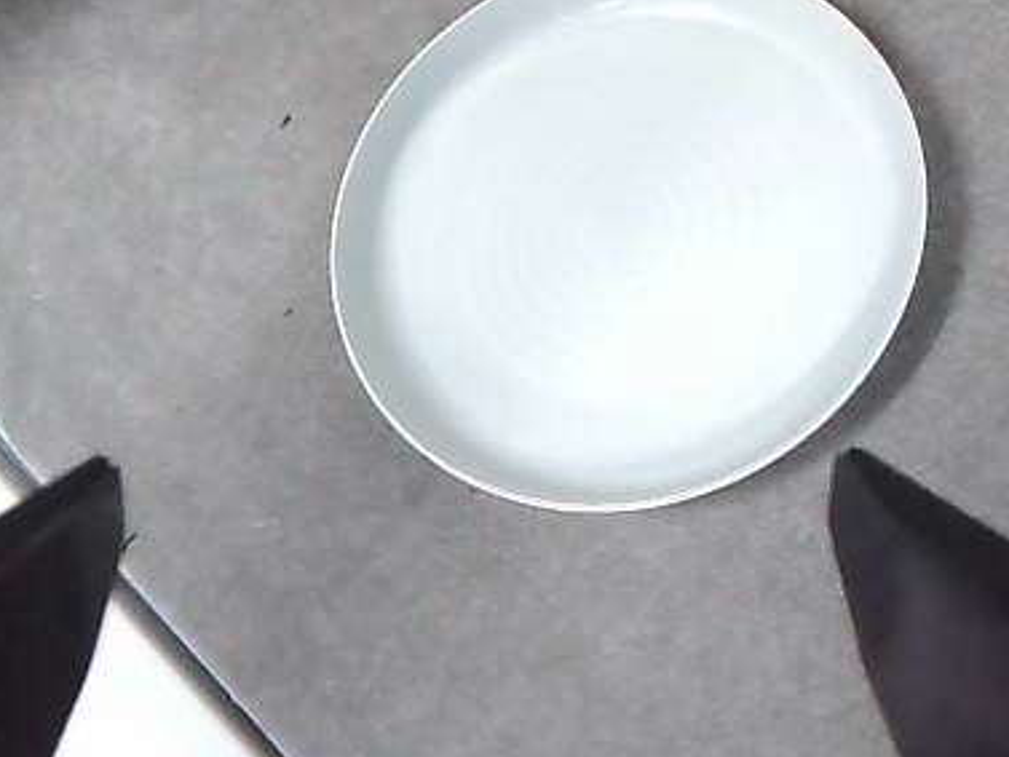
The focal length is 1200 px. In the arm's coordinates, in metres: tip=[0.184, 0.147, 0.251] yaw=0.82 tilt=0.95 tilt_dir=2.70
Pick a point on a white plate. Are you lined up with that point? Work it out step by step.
White plate: at (630, 231)
Spot straight below the gripper: (813, 733)
Offset right in the picture: about -0.037 m
Offset up in the picture: about 0.145 m
Picture right, in the arm's axes = (cos(yaw), sin(yaw)) = (cos(0.82), sin(0.82)) = (0.682, 0.731)
Picture up, in the arm's axes = (-sin(yaw), cos(yaw)) = (-0.731, 0.682)
Move = offset right * picture right + offset up * picture up = -0.037 * (0.682, 0.731) + 0.145 * (-0.731, 0.682) = (-0.131, 0.072) m
New position = tip + move = (0.184, 0.147) + (-0.131, 0.072) = (0.053, 0.219) m
Length of the move = sqrt((-0.131)^2 + 0.072^2) = 0.149 m
Lined up (within 0.02 m)? 0.149 >= 0.02, so no
